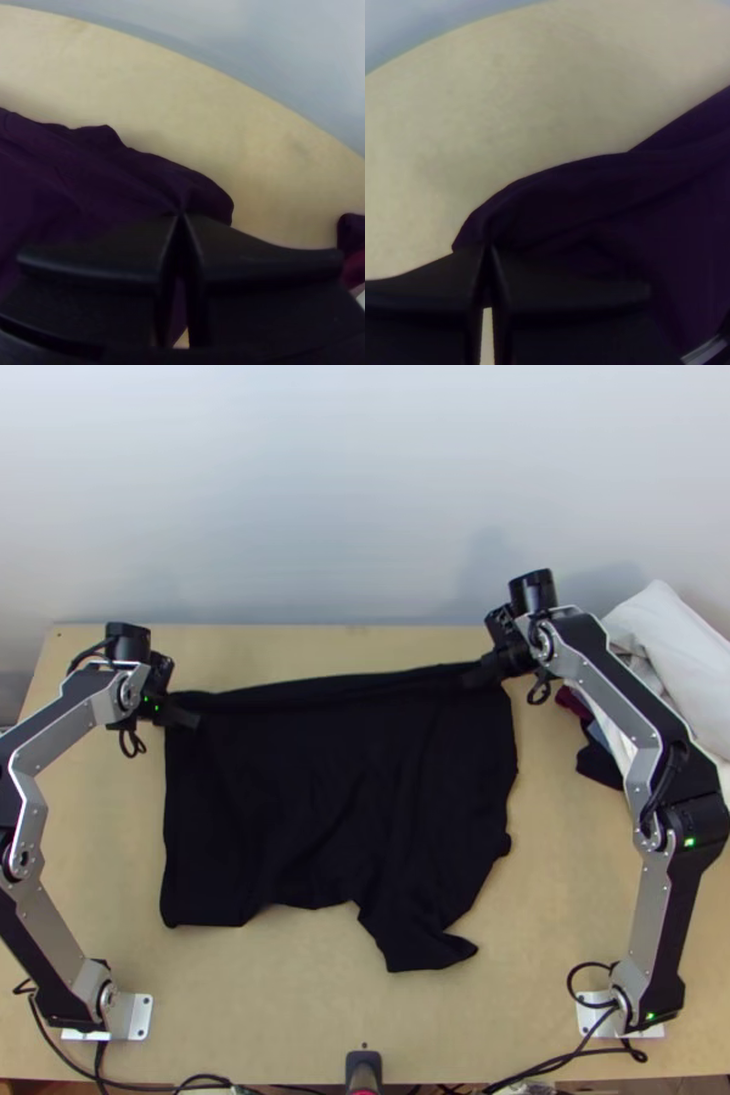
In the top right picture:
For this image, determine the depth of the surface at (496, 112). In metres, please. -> 0.166 metres, roughly.
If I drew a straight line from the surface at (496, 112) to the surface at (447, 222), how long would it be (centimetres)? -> They're about 8.8 centimetres apart.
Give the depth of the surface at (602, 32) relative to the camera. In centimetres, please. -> Somewhere near 18.7 centimetres.
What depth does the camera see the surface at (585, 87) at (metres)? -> That's 0.170 metres.
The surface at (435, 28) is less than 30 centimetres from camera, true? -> yes
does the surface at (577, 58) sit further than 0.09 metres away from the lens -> yes
